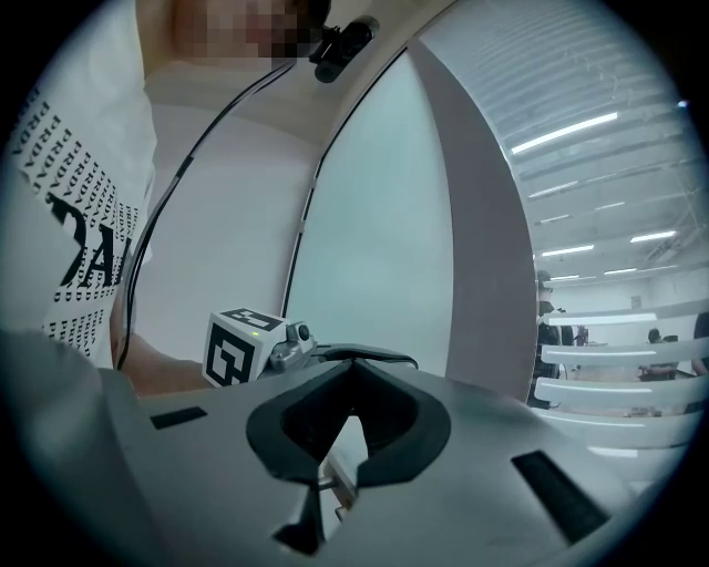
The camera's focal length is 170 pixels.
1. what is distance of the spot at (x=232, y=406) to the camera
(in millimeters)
46 millimeters
